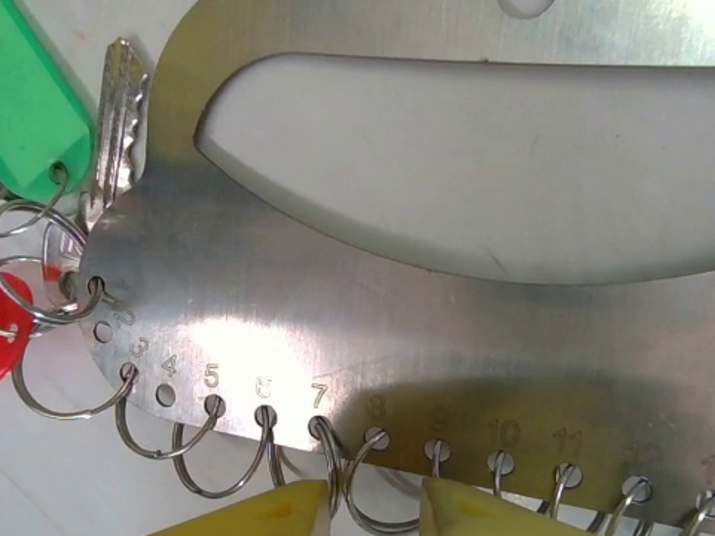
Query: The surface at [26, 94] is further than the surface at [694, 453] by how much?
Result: 0.027 m.
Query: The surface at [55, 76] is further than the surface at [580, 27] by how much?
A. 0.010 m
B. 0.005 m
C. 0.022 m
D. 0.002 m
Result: C.
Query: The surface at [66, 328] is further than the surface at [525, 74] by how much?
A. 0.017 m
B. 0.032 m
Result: B.
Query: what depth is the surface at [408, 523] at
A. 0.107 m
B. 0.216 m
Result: A.
